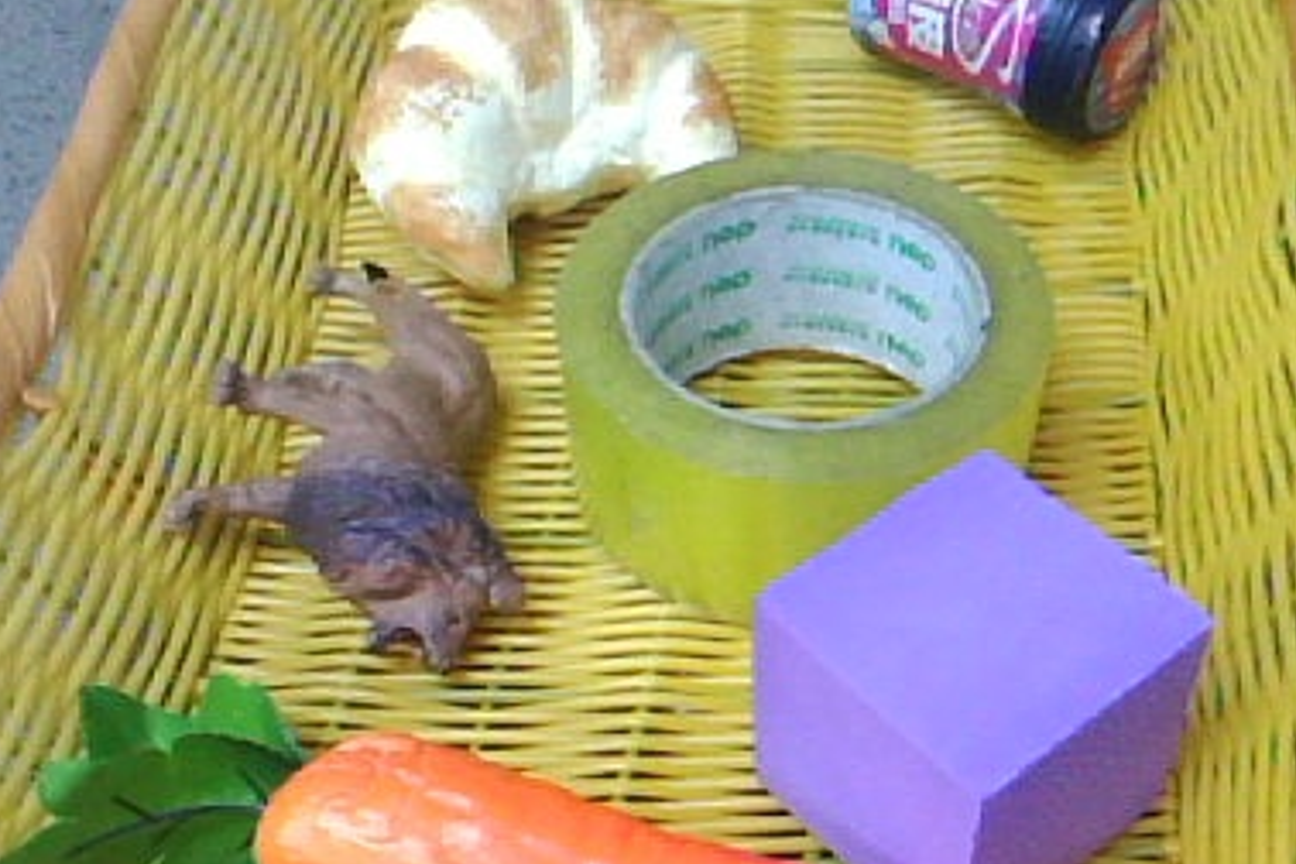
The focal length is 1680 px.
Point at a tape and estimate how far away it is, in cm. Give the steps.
Position in the image: (766, 248)
Edge pixels: (578, 468), (1007, 224)
Apparent span = √((1007 - 578)² + (468 - 224)²) = 494 px
True span ≈ 11.4 cm
Depth = focal length · true span / apparent span = 1680 · 11.4 / 494 = 38.8 cm
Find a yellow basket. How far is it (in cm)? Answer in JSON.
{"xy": [1239, 416], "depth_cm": 38.3}
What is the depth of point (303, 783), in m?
0.30
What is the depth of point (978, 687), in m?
0.29
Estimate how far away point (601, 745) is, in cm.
35.8
